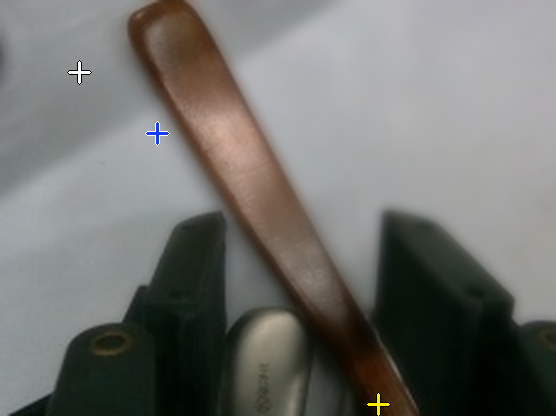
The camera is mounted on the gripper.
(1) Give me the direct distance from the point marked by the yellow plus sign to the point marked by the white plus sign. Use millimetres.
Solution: 94
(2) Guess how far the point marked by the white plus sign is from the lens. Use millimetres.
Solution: 114
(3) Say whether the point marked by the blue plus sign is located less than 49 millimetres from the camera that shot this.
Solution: no
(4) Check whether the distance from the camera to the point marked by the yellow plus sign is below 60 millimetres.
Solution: no
